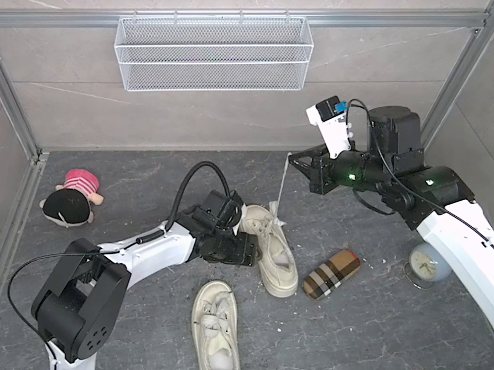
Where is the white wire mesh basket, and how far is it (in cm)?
(146, 61), 95.6 cm
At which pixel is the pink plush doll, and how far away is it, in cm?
(70, 203), 99.3 cm
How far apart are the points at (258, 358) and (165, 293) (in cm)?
25.2
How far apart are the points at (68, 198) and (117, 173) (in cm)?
21.3
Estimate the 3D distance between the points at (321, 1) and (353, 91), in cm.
28.6
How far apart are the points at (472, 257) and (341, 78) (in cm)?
72.2
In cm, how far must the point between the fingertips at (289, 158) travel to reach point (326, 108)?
13.7
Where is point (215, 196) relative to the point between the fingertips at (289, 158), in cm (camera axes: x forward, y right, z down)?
2.0, -13.5, 6.9
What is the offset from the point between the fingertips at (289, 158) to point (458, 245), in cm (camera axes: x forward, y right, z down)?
-25.7, 14.9, 12.0
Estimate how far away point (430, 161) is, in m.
1.257
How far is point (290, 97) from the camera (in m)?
1.128
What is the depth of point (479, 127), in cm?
101.5
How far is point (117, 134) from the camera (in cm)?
122.1
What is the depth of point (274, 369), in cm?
83.5
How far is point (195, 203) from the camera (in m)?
1.112
